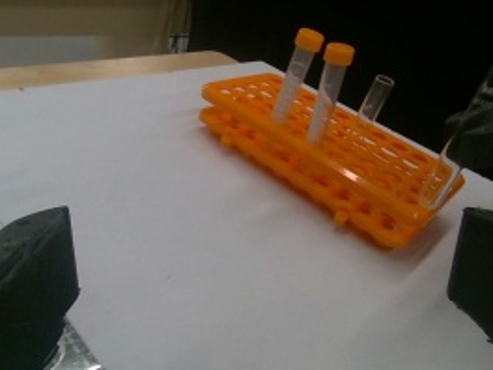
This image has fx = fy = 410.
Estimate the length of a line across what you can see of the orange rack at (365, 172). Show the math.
True span ~ 24.4 cm
Edges: (208, 83), (432, 217)
Span in the image = sqrt((432 - 208)**2 + (217 - 83)**2) = 261 px
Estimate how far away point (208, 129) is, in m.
0.439
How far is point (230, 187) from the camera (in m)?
0.363
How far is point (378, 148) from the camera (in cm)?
38.1
